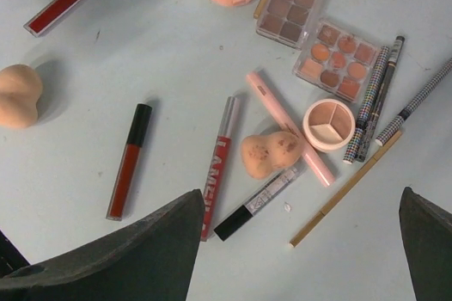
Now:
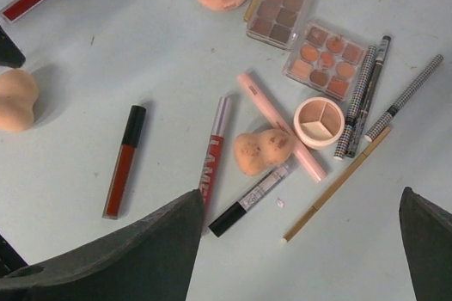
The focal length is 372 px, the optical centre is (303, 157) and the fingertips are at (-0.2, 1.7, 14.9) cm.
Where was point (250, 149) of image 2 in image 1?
[258, 152]
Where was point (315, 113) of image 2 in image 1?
[325, 116]
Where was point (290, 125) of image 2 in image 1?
[299, 128]
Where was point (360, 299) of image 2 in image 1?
out of view
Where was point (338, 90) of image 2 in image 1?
[349, 92]
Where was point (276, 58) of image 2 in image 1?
[286, 57]
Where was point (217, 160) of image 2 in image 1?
[224, 162]
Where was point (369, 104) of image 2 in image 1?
[380, 107]
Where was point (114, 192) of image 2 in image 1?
[118, 192]
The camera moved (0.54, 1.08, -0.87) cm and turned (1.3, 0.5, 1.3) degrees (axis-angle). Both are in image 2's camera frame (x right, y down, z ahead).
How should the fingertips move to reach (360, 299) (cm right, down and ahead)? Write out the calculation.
Same point in image 1: out of view, so can't triangulate
Depth ~ 33.9 cm
Right of the camera = (x - centre x) * depth / focal length = (360 - 303) * 33.9 / 372 = 5.2 cm
Down from the camera = (y - centre y) * depth / focal length = (299 - 157) * 33.9 / 372 = 12.9 cm
Offset = (right, down, depth) - fingertips = (5.2, 12.9, 33.9) - (-0.2, 1.7, 14.9) = (5.4, 11.2, 19.0) cm
Between the fingers? no
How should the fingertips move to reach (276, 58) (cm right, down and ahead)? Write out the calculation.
Same point in image 1: (286, 57)
Lens distortion: small
With the camera's turn undone = (286, 57) rotated by (-1.3, -0.5, -1.3) degrees = (281, 66)
Disparity in y = 66 - 58 = 8 px, too small to triangulate
Depth ~ 38.1 cm
Right of the camera = (x - centre x) * depth / focal length = (276 - 303) * 38.1 / 372 = -2.8 cm
Down from the camera = (y - centre y) * depth / focal length = (58 - 157) * 38.1 / 372 = -10.1 cm
Offset = (right, down, depth) - fingertips = (-2.8, -10.1, 38.1) - (-0.2, 1.7, 14.9) = (-2.6, -11.8, 23.2) cm
Between the fingers? no
